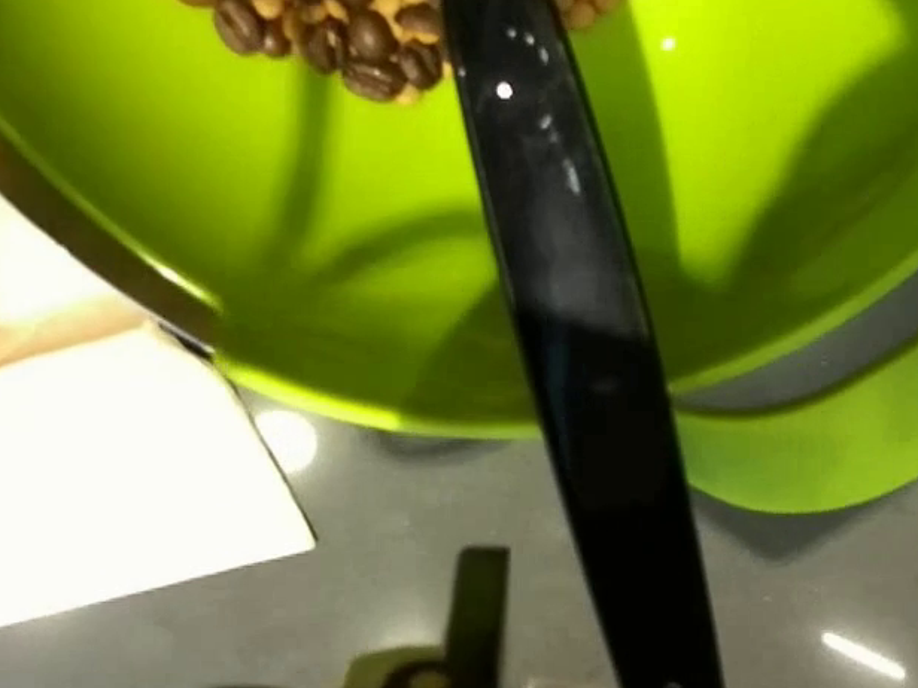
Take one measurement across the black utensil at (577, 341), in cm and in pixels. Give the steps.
True span ≈ 2.1 cm
Edge pixels: (523, 356), (649, 323)
Span in pixels = √((649 − 523)² + (356 − 323)²) = 130 px
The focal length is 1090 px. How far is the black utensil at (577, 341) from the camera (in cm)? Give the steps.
Depth = focal length × true span / span in pixels = 1090 × 2.1 / 130 = 17.6 cm
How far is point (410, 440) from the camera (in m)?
0.290
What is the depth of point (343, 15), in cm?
21.4
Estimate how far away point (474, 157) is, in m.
0.168
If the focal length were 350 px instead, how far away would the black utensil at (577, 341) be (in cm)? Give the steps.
Depth = focal length × true span / span in pixels = 350 × 2.1 / 130 = 5.7 cm
